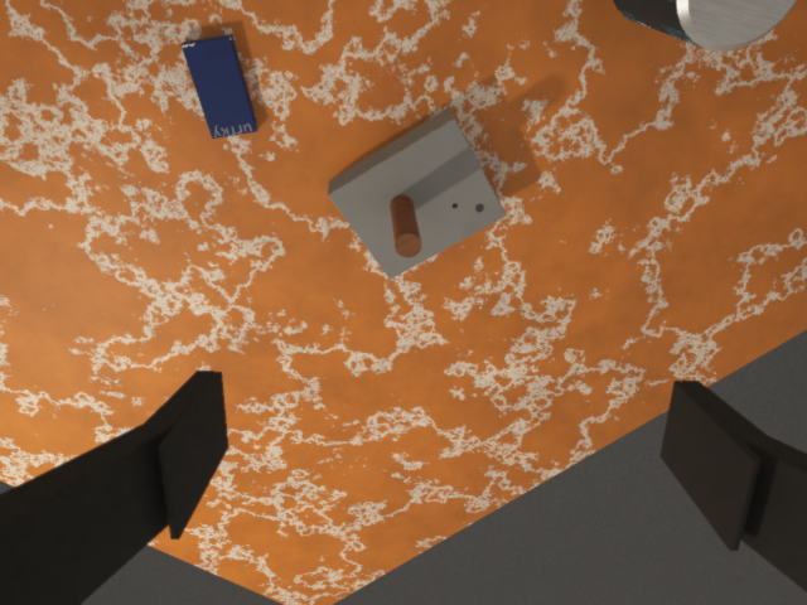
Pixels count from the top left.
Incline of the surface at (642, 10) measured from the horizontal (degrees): 90°
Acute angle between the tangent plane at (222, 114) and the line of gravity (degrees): 90°
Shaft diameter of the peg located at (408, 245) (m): 0.019m
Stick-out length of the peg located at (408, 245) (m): 0.068m
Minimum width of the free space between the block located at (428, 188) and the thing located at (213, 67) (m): 0.068m
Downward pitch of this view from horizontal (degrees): 55°
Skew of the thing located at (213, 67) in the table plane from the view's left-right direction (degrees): 82°
